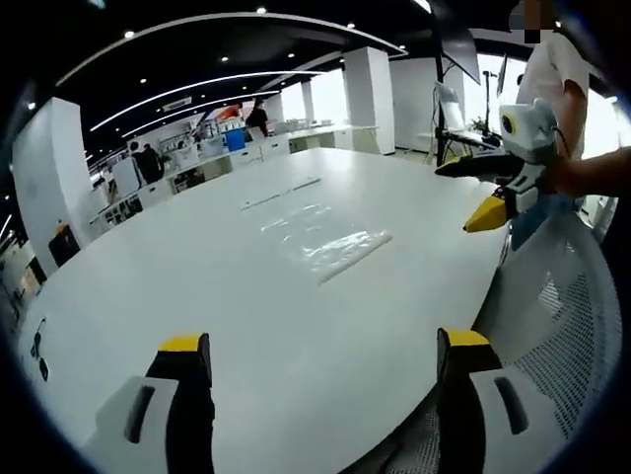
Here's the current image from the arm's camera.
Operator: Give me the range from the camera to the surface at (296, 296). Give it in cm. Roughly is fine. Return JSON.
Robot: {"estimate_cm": 28}
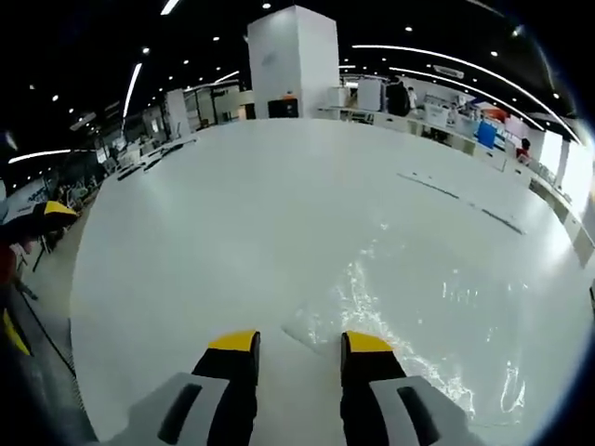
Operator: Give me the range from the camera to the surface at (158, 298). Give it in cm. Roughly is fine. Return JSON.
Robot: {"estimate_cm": 15}
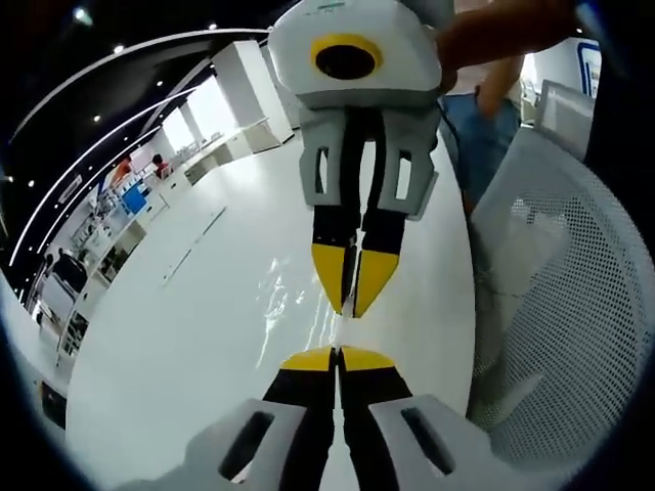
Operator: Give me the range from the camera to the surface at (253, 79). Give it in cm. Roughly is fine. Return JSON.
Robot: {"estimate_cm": 330}
